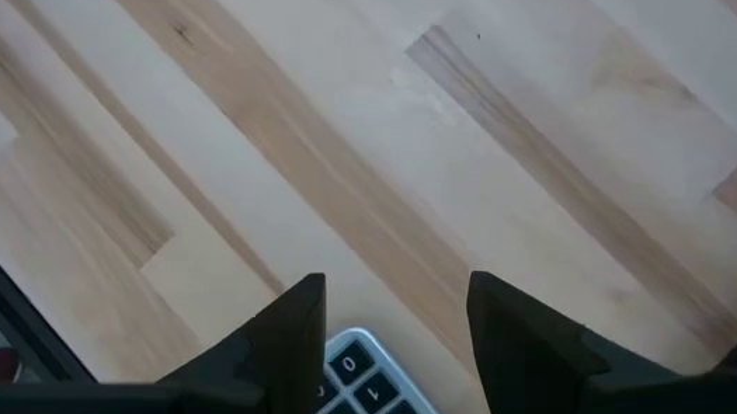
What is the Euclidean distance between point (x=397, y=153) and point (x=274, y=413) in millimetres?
180

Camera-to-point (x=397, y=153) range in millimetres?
233

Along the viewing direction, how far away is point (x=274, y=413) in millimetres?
64

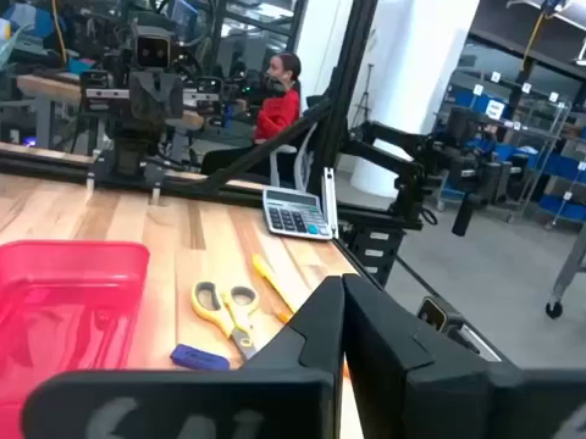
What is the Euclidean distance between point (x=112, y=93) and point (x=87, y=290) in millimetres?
283

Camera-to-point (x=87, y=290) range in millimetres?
406

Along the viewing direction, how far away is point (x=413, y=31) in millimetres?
3689

